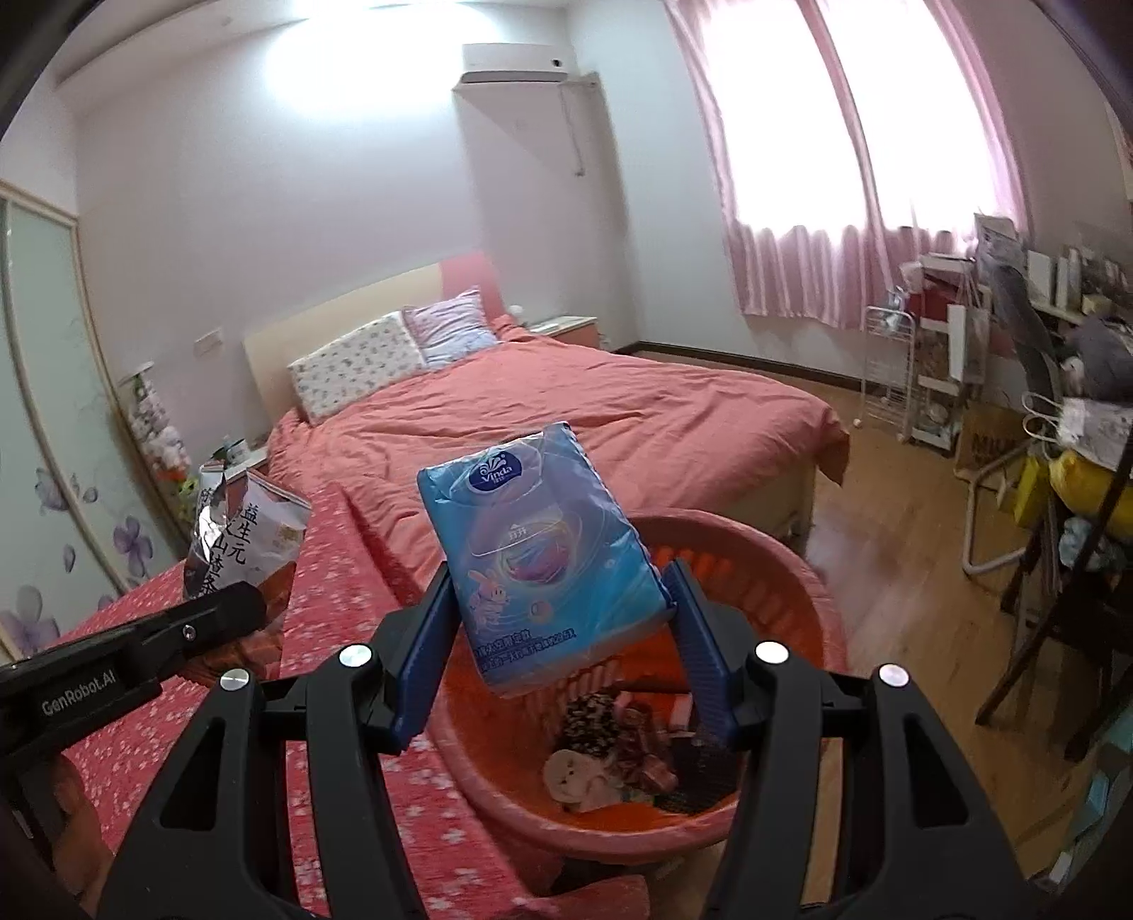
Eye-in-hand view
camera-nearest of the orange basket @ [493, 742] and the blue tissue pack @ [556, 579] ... the blue tissue pack
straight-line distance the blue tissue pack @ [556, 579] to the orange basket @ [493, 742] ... 227 mm
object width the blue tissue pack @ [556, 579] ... 46 mm
